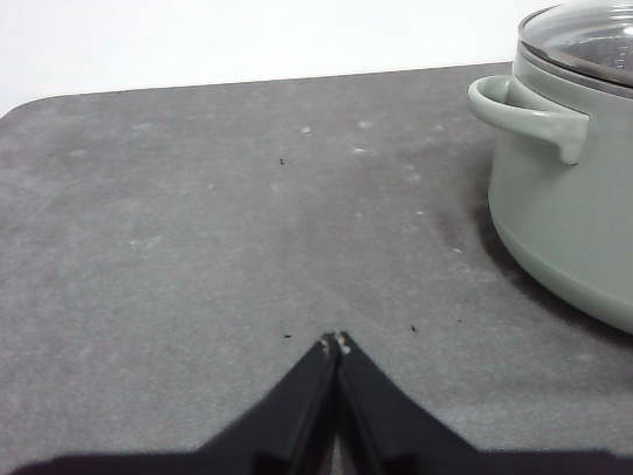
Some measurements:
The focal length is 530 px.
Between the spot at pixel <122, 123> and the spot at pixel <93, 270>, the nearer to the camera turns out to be the spot at pixel <93, 270>.
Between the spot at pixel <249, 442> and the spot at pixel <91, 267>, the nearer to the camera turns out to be the spot at pixel <249, 442>.
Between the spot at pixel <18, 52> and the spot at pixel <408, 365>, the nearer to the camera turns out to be the spot at pixel <408, 365>.
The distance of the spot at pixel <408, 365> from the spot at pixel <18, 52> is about 67 cm.
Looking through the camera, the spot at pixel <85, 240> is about 41 cm away.
